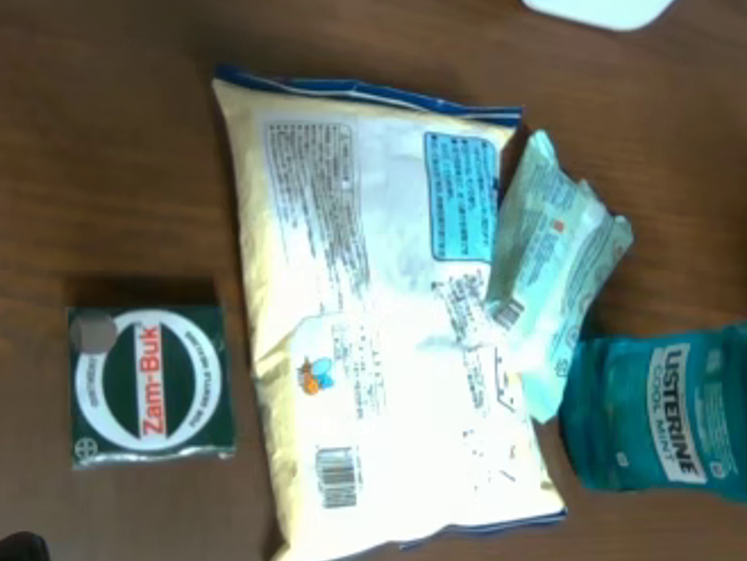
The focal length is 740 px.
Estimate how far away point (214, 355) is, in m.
0.303
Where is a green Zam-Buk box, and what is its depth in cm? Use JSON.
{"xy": [150, 350], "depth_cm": 29.3}
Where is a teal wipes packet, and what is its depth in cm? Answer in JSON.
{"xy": [564, 239], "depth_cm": 36.1}
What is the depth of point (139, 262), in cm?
32.2
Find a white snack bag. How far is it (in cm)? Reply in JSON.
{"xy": [366, 160], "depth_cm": 29.5}
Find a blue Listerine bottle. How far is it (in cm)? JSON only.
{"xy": [716, 409], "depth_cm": 28.9}
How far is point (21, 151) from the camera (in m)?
0.312
